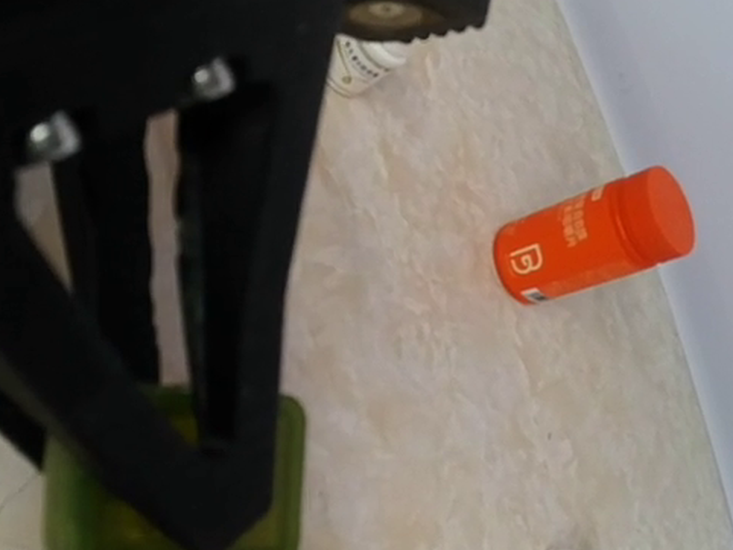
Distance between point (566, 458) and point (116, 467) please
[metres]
approx 0.415m
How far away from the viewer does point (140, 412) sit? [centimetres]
Its depth is about 8.7cm.
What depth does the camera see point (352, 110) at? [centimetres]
41.7cm, roughly.
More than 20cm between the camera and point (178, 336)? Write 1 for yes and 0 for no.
1
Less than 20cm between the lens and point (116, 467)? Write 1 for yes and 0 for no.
1
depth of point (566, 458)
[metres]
Estimated at 0.462m.
